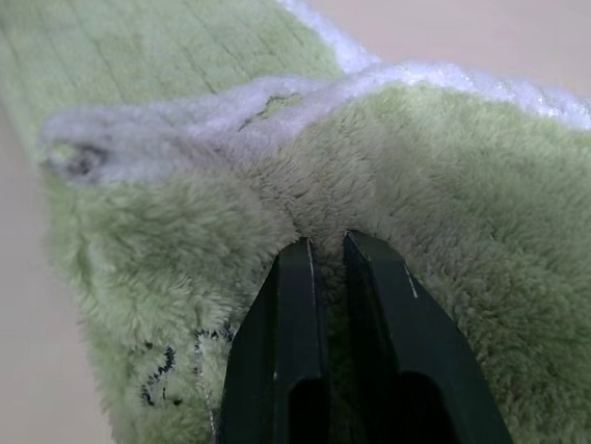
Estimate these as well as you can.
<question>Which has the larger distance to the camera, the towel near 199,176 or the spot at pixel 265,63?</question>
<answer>the spot at pixel 265,63</answer>
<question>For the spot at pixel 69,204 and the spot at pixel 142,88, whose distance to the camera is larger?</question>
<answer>the spot at pixel 142,88</answer>
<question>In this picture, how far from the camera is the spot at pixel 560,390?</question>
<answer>0.075m</answer>
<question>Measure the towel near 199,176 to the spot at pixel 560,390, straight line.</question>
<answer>0.082m</answer>
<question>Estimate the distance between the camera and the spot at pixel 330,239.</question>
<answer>0.095m</answer>
